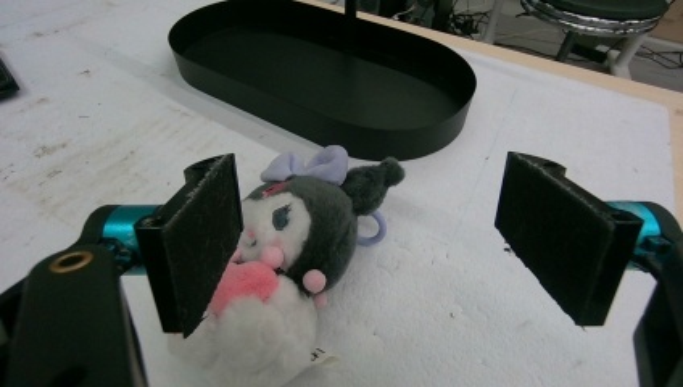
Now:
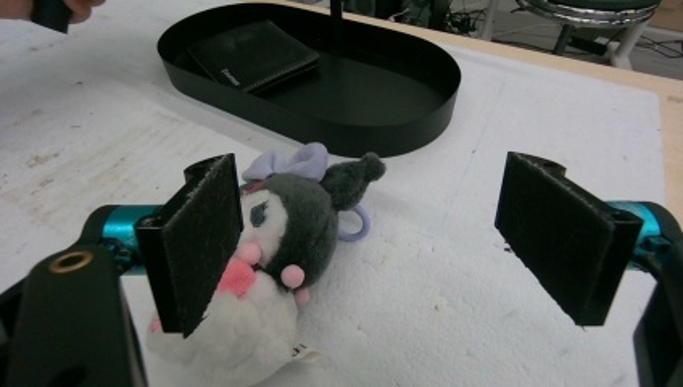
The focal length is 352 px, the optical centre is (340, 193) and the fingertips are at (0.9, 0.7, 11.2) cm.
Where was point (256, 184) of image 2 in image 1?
[276, 186]
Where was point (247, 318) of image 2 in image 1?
[272, 323]
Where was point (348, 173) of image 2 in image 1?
[369, 177]
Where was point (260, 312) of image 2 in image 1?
[284, 317]
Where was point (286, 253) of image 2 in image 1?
[308, 257]
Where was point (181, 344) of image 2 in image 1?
[202, 348]
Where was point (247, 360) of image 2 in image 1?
[271, 365]
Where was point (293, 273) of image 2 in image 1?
[315, 278]
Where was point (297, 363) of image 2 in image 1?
[315, 368]
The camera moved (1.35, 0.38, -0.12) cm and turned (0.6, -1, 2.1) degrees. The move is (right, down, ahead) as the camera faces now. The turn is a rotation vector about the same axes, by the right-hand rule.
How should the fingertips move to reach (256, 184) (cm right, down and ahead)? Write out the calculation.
In image 1: (276, 186)
Lens distortion: small
Without the rotation = (276, 186) rotated by (-0.6, 1, -2.1) degrees = (282, 192)
Shift in x = 282 - 256 = 26 px
Pixels from centre = 282 - 340 = -58 px
Depth = (focal length × move right - pixels from centre × move ahead) / shift = (352 × 1.35 - (-58) × (-0.12)) / 26 = (475.2 - 6.96) / 26 = 468.24 / 26 = 18.0 cm
Right of the camera = (x - centre x) × depth / focal length = (256 - 340) × 18.0 / 352 = -4.3 cm
Down from the camera = (y - centre y) × depth / focal length = (184 - 193) × 18.0 / 352 = -0.5 cm
From the fingertips = (right, down, depth) - fingertips = (-4.3, -0.5, 18.0) - (0.9, 0.7, 11.2) = (-5.2, -1.2, 6.8) cm
Between the fingers? no
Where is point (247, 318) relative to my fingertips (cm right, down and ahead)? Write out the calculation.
In image 1: (272, 323)
Lens distortion: small
Without the rotation = (272, 323) rotated by (-0.6, 1, -2.1) degrees = (283, 329)
Shift in x = 283 - 247 = 36 px
Pixels from centre = 283 - 340 = -57 px
Depth = (focal length × move right - pixels from centre × move ahead) / shift = (352 × 1.35 - (-57) × (-0.12)) / 36 = (475.2 - 6.84) / 36 = 468.36 / 36 = 13.0 cm
Right of the camera = (x - centre x) × depth / focal length = (247 - 340) × 13.0 / 352 = -3.4 cm
Down from the camera = (y - centre y) × depth / focal length = (318 - 193) × 13.0 / 352 = 4.6 cm
From the fingertips = (right, down, depth) - fingertips = (-3.4, 4.6, 13.0) - (0.9, 0.7, 11.2) = (-4.3, 3.9, 1.8) cm
Between the fingers? no
